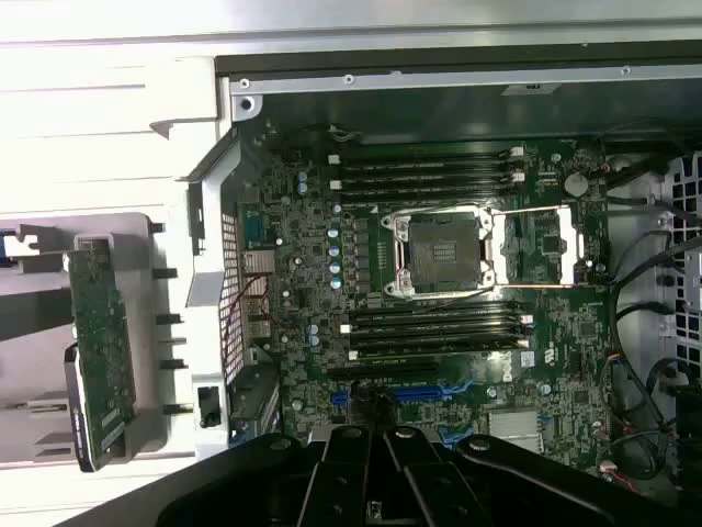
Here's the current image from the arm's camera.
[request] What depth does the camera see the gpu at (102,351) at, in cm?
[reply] Around 31.3 centimeters.
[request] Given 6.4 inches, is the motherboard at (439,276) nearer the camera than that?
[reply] No.
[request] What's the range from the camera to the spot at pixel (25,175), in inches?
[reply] Around 14.5 inches.
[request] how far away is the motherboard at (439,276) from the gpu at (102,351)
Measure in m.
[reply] Around 0.265 meters.
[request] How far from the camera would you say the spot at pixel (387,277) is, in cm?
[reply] Around 35.9 centimeters.
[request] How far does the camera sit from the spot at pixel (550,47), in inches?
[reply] Around 8.2 inches.
